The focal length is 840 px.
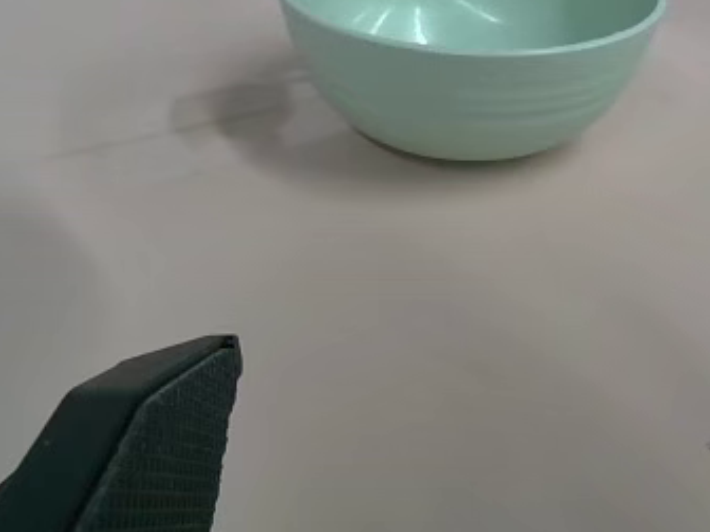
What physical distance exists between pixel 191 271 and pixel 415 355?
0.252ft

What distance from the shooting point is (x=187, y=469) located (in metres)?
0.09

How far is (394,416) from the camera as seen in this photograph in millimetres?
204

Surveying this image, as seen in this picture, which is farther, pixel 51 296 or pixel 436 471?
pixel 51 296

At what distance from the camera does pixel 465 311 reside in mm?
235

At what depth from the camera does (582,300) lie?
235 millimetres

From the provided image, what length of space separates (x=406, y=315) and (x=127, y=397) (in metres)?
0.16

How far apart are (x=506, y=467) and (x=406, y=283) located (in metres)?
0.07

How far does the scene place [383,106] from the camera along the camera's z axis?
258 mm

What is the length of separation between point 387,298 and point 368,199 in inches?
2.14

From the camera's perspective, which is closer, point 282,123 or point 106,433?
point 106,433

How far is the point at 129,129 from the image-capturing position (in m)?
0.33

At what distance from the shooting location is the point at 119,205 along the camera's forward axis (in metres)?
0.29

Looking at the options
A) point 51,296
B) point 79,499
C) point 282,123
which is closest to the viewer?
point 79,499

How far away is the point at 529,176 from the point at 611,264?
0.06 meters

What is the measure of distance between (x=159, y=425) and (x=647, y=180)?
245 millimetres

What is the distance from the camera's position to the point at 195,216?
0.922 feet

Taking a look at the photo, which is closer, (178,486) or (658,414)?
(178,486)

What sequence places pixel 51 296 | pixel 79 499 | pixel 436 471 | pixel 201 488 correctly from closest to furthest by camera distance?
pixel 79 499 < pixel 201 488 < pixel 436 471 < pixel 51 296

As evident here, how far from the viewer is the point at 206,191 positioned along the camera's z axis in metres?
0.29

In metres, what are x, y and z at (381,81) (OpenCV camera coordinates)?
(0.008, -0.055, 0.251)

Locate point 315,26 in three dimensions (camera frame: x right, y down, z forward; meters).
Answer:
(-0.011, -0.072, 0.256)

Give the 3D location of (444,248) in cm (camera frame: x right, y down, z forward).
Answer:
(2.8, -0.6, 26.0)
